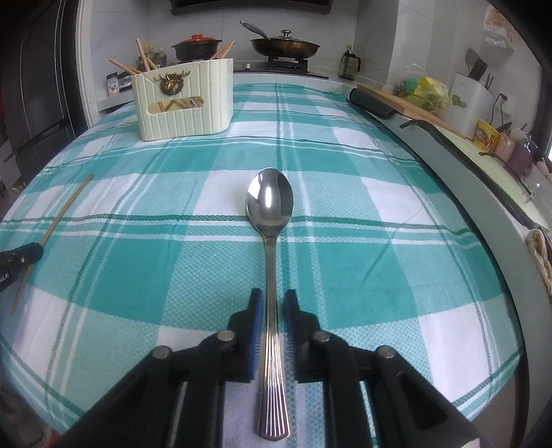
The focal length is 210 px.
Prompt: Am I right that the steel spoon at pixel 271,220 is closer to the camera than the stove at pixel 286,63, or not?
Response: Yes

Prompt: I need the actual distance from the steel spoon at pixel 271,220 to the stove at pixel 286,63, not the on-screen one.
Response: approx 37.3 inches

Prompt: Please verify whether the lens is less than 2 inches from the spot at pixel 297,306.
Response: No

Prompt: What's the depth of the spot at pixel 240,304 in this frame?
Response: 5.0 inches from the camera.

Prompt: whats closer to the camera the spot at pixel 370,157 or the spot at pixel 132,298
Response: The closer one is the spot at pixel 132,298.

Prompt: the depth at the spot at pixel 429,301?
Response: Roughly 5.0 inches.

